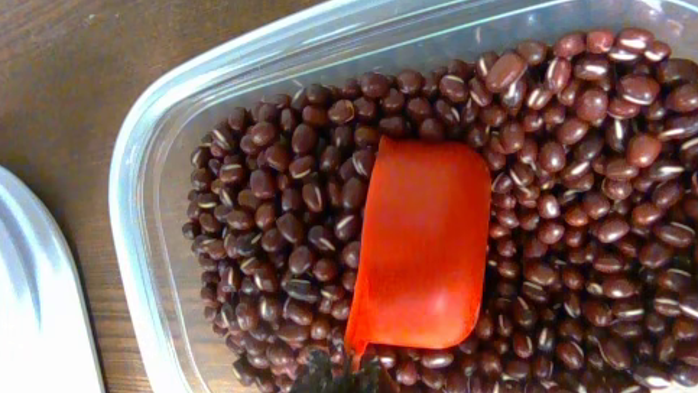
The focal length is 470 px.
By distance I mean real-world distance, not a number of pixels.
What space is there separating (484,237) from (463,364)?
0.037 meters

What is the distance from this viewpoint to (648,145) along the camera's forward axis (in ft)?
0.331

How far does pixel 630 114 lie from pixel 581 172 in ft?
0.052

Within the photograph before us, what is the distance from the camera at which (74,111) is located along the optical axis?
0.803 ft

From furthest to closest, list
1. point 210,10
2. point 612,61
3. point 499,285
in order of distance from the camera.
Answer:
1. point 210,10
2. point 499,285
3. point 612,61

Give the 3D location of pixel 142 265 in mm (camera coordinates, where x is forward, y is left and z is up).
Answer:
(132, 58, -19)

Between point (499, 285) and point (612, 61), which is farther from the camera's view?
point (499, 285)

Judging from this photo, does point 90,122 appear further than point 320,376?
Yes

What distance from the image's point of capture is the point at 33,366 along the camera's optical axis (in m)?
0.243

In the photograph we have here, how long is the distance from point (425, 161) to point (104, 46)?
193 mm

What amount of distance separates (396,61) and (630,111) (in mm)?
58

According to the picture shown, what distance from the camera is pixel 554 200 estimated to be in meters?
0.113

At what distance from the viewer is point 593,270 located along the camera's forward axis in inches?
4.57

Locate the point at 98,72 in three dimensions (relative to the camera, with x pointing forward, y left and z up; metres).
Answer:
(0.233, 0.124, 0.061)

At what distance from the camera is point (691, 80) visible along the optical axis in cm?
9.5

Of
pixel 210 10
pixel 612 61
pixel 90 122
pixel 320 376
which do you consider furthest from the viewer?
pixel 90 122

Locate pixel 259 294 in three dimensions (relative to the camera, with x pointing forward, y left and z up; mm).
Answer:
(133, 25, -28)

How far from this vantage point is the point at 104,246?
0.814ft

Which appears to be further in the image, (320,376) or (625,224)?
(625,224)

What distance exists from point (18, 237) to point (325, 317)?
0.638ft

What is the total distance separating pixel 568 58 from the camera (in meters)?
0.105

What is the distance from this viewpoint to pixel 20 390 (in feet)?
0.839

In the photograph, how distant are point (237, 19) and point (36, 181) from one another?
0.164 m
